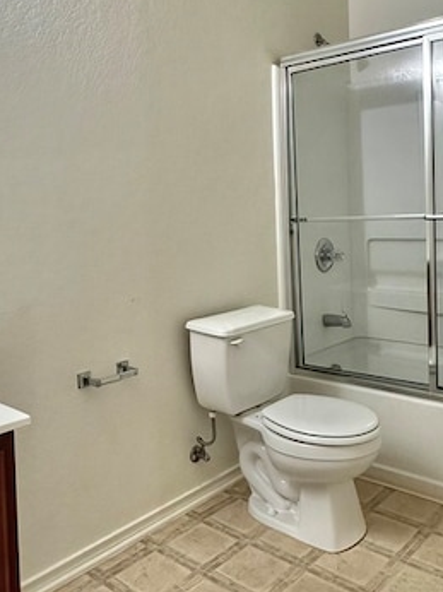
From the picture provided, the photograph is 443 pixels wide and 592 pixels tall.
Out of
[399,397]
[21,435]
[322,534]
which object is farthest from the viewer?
[399,397]

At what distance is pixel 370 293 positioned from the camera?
3.03m

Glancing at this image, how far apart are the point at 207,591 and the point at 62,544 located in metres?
0.48

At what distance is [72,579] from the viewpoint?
1.99m

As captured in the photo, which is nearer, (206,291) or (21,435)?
(21,435)

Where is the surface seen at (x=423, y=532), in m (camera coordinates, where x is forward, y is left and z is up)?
(2.24, -0.71, -0.82)

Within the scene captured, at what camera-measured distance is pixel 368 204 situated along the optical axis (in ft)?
9.75

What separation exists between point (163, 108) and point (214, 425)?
1.27m

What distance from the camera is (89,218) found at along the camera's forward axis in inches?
76.1

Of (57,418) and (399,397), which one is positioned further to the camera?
(399,397)

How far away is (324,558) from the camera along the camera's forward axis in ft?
6.89

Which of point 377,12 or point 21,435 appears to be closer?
point 21,435

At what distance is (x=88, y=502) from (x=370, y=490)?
118 cm

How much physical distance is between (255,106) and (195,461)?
1.51 metres

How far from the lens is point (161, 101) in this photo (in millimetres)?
2123

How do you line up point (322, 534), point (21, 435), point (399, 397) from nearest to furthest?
point (21, 435), point (322, 534), point (399, 397)

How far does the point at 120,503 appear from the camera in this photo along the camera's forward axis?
215 cm

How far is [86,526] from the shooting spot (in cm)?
204

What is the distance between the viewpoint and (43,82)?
1.75 metres

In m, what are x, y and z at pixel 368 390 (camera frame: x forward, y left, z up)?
(2.63, -0.63, -0.38)

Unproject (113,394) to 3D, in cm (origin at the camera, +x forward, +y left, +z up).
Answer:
(208, 38, -32)

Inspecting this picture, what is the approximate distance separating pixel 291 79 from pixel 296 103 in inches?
4.4

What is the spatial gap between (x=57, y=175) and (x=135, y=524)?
126 centimetres
